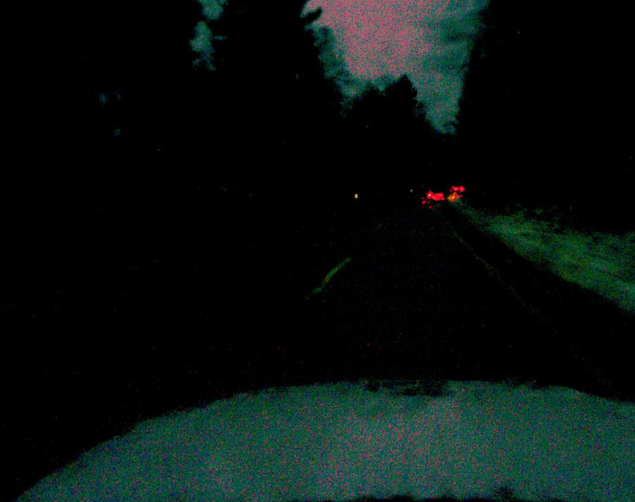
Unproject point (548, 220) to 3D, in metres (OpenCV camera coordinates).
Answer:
(8.69, -1.03, 17.82)

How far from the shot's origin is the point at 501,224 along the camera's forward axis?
19.6 metres

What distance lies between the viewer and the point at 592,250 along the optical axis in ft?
37.5

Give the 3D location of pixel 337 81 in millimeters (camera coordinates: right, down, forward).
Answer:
(3115, -19220, 58224)

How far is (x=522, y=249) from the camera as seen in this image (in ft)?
37.2

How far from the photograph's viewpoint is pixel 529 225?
18.2 m

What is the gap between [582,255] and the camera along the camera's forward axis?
10853 mm

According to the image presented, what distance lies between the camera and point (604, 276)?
752 cm

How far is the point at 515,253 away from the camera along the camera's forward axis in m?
10.9

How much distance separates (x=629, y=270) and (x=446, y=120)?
149 ft

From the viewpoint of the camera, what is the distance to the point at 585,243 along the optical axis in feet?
40.1

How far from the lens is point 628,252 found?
10.3 metres

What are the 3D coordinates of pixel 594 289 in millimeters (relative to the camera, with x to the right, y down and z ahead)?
(3955, 548, 6819)
